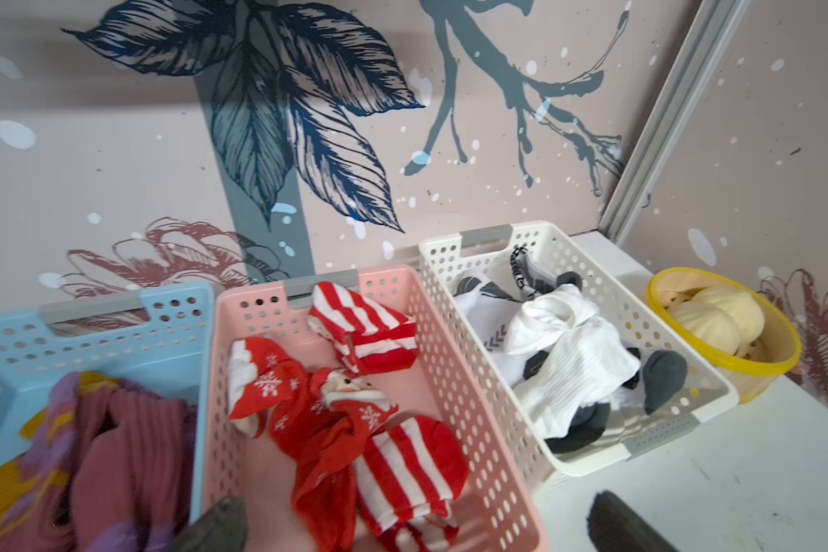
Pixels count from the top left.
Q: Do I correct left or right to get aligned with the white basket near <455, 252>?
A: Pretty sure it's right.
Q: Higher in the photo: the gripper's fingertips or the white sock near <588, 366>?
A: The white sock near <588, 366> is higher in the photo.
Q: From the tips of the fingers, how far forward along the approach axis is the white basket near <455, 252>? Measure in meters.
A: The white basket near <455, 252> is 0.391 meters ahead.
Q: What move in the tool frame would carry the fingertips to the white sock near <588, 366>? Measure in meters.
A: Measured from the fingertips in the gripper's own frame, the white sock near <588, 366> lies 0.154 meters to the right, 0.095 meters down and 0.193 meters forward.
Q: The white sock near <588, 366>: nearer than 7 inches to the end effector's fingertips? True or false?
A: false
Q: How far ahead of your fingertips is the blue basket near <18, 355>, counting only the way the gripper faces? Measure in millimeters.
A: 217 millimeters more.
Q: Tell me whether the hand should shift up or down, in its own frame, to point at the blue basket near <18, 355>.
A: To aim directly at the blue basket near <18, 355>, the end effector must shift, in its own frame, down.
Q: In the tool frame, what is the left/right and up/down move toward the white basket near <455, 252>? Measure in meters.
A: You'd move 0.057 meters to the right and 0.064 meters down.
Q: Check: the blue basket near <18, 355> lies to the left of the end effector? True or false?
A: true
